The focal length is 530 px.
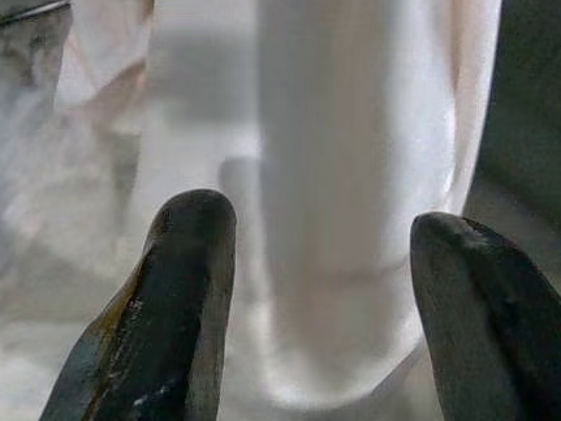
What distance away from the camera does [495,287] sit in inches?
2.80

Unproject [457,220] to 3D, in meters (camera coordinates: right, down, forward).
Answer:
(0.031, 0.002, 0.092)

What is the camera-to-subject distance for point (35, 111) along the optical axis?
0.973 meters

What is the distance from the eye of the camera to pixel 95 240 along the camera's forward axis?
840 mm

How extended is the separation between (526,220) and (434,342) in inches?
35.97

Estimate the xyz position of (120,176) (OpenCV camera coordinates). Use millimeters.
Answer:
(-275, -58, 904)

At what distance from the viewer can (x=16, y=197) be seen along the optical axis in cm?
87.4

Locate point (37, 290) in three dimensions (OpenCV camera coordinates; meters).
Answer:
(-0.367, 0.119, 0.799)

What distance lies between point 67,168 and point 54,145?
0.061 metres

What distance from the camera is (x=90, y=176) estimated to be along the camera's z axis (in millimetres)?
901

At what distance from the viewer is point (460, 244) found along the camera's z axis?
0.273ft

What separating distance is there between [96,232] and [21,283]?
0.431 feet

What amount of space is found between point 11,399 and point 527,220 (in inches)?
33.45

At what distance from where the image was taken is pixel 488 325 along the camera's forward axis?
0.224 ft

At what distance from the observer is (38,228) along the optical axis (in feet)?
2.781

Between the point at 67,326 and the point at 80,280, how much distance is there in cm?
7.1

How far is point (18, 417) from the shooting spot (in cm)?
69.4
